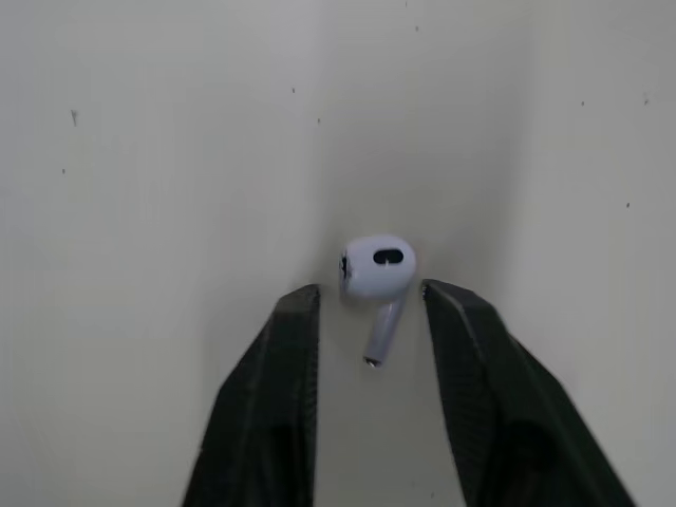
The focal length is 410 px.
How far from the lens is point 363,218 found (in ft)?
0.321

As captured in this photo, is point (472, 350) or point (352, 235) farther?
point (352, 235)

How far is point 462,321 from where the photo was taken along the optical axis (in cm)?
7.4

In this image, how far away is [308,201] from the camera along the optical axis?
96 mm

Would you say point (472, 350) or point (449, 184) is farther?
point (449, 184)

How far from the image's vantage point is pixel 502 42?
0.092 m

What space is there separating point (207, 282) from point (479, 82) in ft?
0.260

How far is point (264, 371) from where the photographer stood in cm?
6.7

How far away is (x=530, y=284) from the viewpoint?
0.347ft

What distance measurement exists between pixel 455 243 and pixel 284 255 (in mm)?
42

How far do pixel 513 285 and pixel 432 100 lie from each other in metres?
0.051

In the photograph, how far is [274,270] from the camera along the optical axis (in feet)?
0.326

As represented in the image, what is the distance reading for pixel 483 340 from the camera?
7.0cm

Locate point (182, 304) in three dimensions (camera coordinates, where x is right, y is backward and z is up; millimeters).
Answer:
(-38, -100, -12)

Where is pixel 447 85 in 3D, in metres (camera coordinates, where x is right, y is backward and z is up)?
(0.025, -0.093, 0.039)

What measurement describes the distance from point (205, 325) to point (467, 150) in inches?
3.01

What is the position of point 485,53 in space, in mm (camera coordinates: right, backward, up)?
(33, -92, 46)

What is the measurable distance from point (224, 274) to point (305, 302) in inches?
1.17

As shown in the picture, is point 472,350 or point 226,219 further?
point 226,219

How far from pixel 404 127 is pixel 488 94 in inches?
0.84

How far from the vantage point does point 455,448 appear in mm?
79
